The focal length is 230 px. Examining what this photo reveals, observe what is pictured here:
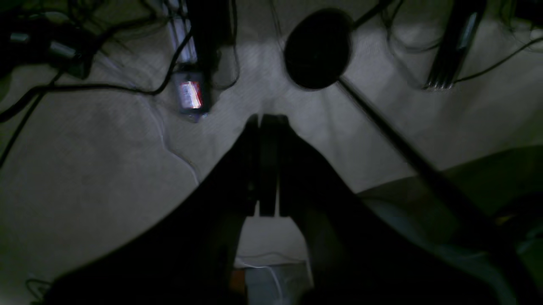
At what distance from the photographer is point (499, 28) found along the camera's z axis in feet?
1.002

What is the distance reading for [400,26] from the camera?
0.293m

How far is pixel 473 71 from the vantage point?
1.105 ft
